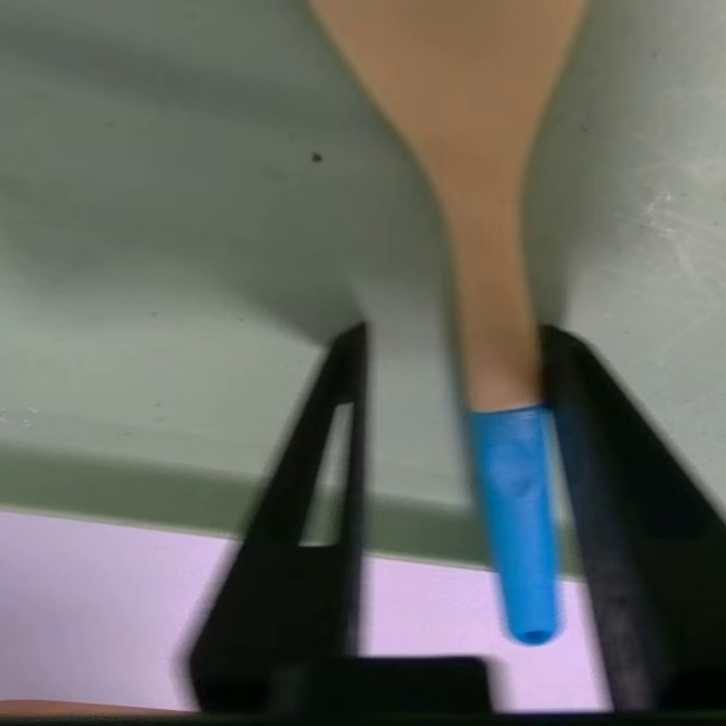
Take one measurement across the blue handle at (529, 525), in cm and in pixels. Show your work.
Real span ≈ 1.4 cm
Edges: (487, 529), (552, 524)
Span in pixels = √((552 - 487)² + (529 - 524)²) = 65 px
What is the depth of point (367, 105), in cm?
9.9
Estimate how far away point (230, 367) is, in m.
0.13
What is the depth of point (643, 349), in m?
0.13
